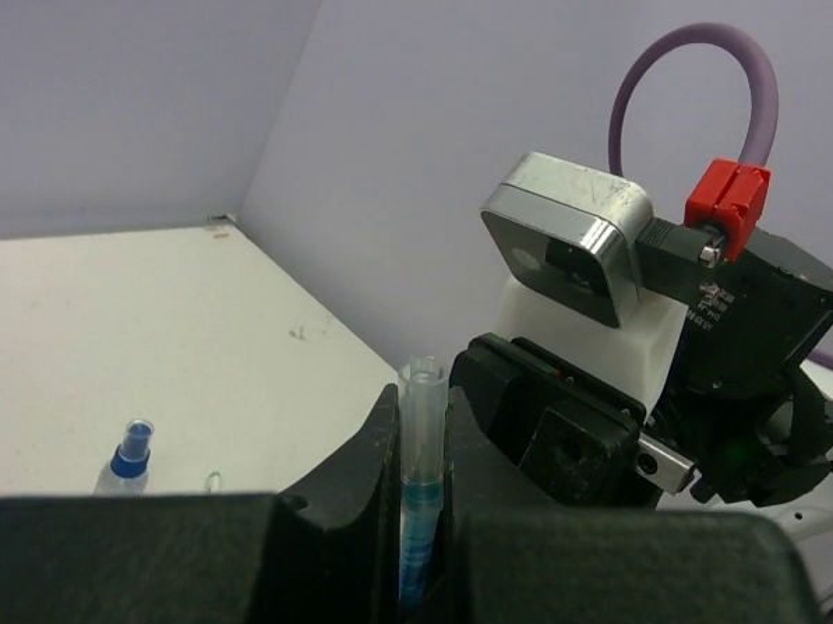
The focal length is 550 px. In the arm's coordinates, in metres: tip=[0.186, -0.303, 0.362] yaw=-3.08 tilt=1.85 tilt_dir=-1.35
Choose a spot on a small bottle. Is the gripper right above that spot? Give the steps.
Small bottle: pixel (129, 465)
Going straight down, the gripper lands: below the image
Error right in the image ≈ -0.103 m
Error up in the image ≈ 0.161 m
Image right, in the arm's axes = (cos(yaw), sin(yaw)) = (cos(-3.08), sin(-3.08)) = (-0.998, -0.062)
Image up, in the arm's axes = (-sin(yaw), cos(yaw)) = (0.062, -0.998)
Move = error right × image right + error up × image up = -0.103 × (-0.998, -0.062) + 0.161 × (0.062, -0.998) = (0.113, -0.154) m
Goal = tip + move = (0.186, -0.303) + (0.113, -0.154) = (0.299, -0.457) m
Distance to move = √(0.113² + (-0.154)²) = 0.191 m
Lined up (within 0.02 m)? 0.191 ≥ 0.02, so no
